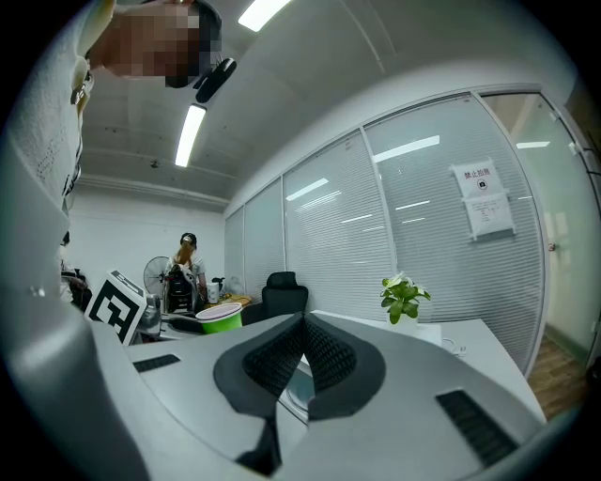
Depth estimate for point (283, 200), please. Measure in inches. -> 71.3
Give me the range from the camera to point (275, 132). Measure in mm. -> 2188
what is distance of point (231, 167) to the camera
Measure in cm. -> 332.5
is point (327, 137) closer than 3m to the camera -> Yes
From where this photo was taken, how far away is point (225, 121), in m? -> 2.052
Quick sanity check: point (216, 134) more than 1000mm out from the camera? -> Yes
